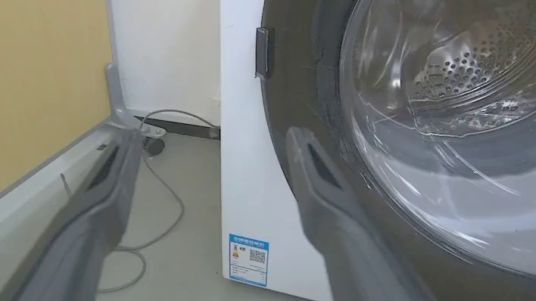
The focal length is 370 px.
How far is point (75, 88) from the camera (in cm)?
103.5
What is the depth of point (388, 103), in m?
0.482
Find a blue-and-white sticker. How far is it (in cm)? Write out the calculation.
Pixel: (249, 250)
Edges: (229, 259), (267, 261)
Size in the image = √((267 - 229)² + (261 - 259)²) = 38 px
True size ≈ 6.7 cm
Distance from the camera = focal length × true size / size in the image = 370 × 6.7 / 38 = 65.2 cm
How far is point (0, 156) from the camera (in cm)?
84.3
